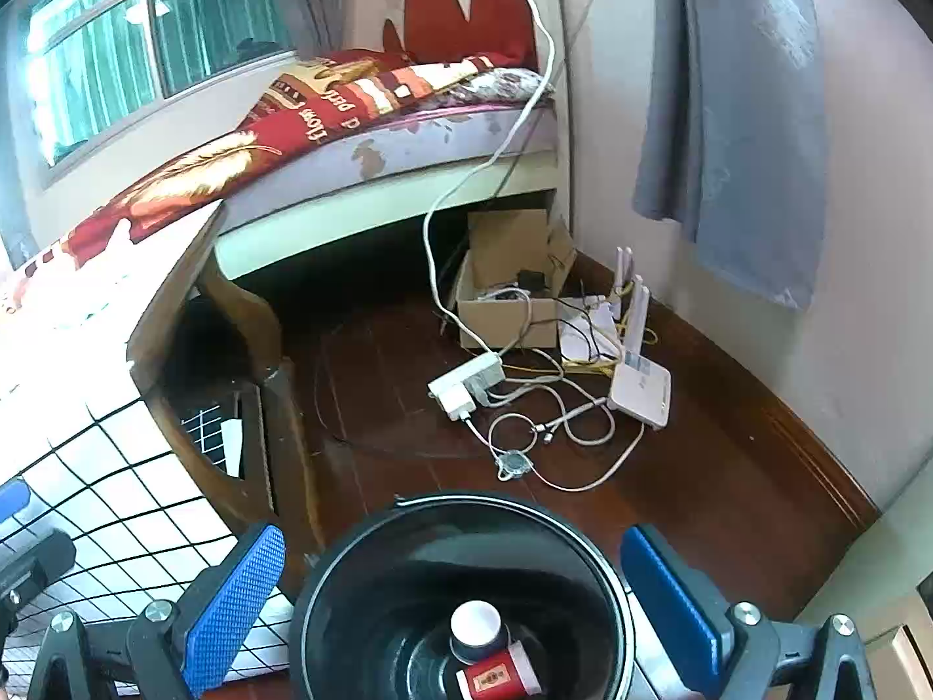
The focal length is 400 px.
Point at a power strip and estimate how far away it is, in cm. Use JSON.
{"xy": [466, 383], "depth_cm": 68.7}
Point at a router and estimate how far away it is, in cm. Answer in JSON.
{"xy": [640, 383], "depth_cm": 64.3}
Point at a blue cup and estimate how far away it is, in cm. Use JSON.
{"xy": [477, 628], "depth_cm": 37.3}
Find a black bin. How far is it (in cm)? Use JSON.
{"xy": [342, 697], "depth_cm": 25.2}
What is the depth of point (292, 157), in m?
0.568
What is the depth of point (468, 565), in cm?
37.2
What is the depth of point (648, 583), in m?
0.087
